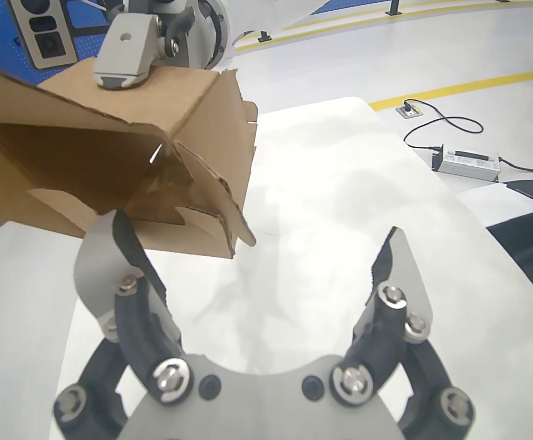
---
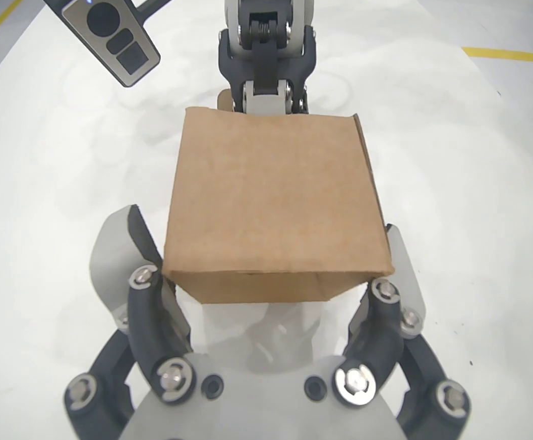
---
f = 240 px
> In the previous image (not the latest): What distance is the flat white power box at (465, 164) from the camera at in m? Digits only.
1.088
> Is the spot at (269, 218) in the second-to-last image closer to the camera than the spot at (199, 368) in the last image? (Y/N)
N
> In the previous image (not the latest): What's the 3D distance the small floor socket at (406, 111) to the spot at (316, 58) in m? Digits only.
1.093
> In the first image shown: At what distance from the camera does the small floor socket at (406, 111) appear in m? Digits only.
1.483
